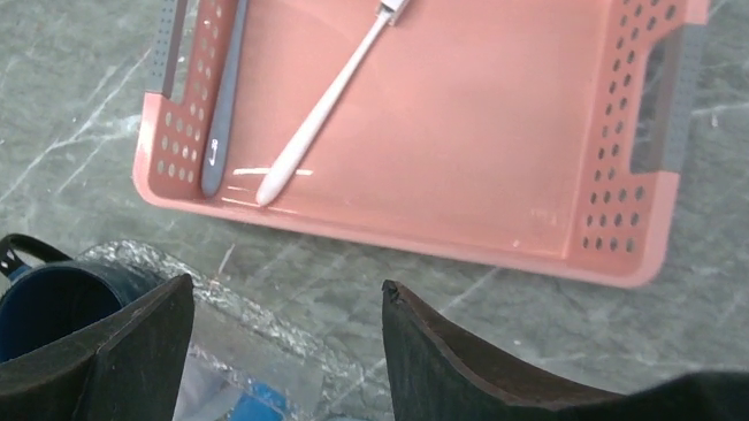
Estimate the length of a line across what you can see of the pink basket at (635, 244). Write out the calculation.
Real size: about 29.6 cm
Edges: (158, 34), (688, 123)
Size in the image = sqrt((688 - 158)^2 + (123 - 34)^2) = 537 px
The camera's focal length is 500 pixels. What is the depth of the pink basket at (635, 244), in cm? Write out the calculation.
Distance = focal length * real size / size in the image = 500 * 29.6 / 537 = 27.6 cm
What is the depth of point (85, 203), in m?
0.381
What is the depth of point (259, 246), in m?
0.368
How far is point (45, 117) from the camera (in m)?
0.385
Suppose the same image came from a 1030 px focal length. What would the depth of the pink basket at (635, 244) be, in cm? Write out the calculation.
Distance = focal length * real size / size in the image = 1030 * 29.6 / 537 = 56.8 cm
